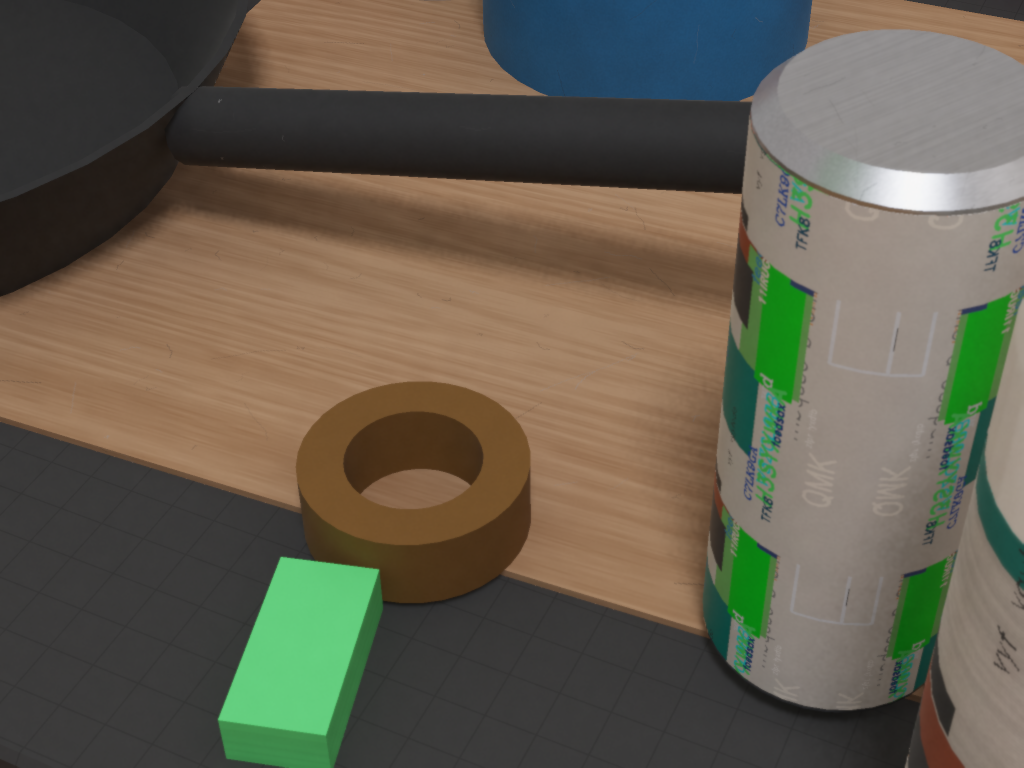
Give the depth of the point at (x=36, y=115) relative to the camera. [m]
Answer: 0.510 m
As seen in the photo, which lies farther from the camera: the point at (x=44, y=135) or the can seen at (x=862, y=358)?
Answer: the point at (x=44, y=135)
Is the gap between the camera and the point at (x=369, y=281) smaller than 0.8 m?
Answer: yes
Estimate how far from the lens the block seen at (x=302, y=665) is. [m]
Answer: 0.336 m
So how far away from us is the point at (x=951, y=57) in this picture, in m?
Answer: 0.277 m
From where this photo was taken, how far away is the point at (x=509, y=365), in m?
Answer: 0.424 m
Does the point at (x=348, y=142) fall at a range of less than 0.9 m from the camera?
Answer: yes
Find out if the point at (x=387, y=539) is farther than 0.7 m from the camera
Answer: no
